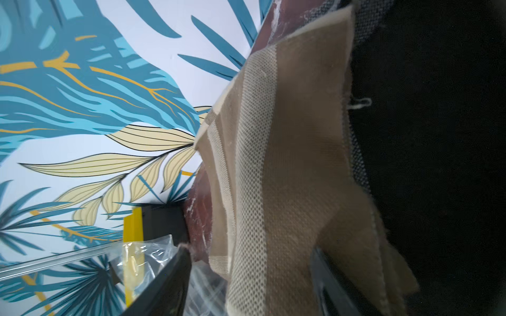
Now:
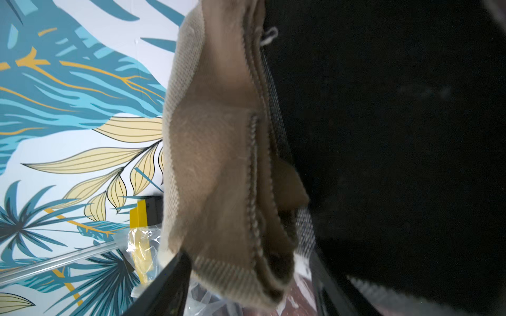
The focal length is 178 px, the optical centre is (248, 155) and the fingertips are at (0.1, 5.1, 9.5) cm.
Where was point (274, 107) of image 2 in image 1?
[357, 170]
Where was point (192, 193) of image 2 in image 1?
[288, 261]
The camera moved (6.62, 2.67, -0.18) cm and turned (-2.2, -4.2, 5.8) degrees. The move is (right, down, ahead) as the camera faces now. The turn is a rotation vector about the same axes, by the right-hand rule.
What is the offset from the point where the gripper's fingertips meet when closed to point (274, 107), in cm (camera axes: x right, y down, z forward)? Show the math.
Match in image 1: (357, 170)
Lens distortion: small
Without the rotation = (357, 170) rotated by (2.2, 4.2, -5.8) degrees = (376, 151)
Parallax in x = 376 - 274 = 102 px
Pixels from centre = 376 - 248 = 128 px
Depth = (focal length * move right - pixels from centre * move ahead) / parallax = (178 * 6.62 - 128 * (-0.18)) / 102 = (1178.36 - (-23.04)) / 102 = 1201.4 / 102 = 11.8 cm
Right of the camera ~ 1.7 cm
Down from the camera ~ -3.0 cm
From the fingertips = (right, down, depth) - fingertips = (1.7, -3.0, 11.8) - (0.1, 5.1, 9.5) = (1.6, -8.1, 2.3) cm
Between the fingers? no
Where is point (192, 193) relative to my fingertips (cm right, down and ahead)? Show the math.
Match in image 1: (288, 261)
Lens distortion: small
Without the rotation = (288, 261) rotated by (2.2, 4.2, -5.8) degrees = (311, 249)
Parallax in x = 311 - 192 = 119 px
Pixels from centre = 311 - 248 = 63 px
Depth = (focal length * move right - pixels from centre * move ahead) / parallax = (178 * 6.62 - 63 * (-0.18)) / 119 = (1178.36 - (-11.34)) / 119 = 1189.7 / 119 = 10.0 cm
Right of the camera = (x - centre x) * depth / focal length = (192 - 248) * 10.0 / 178 = -3.1 cm
Down from the camera = (y - centre y) * depth / focal length = (193 - 155) * 10.0 / 178 = 2.1 cm
From the fingertips = (right, down, depth) - fingertips = (-3.1, 2.1, 10.0) - (0.1, 5.1, 9.5) = (-3.2, -3.0, 0.5) cm
Between the fingers? no
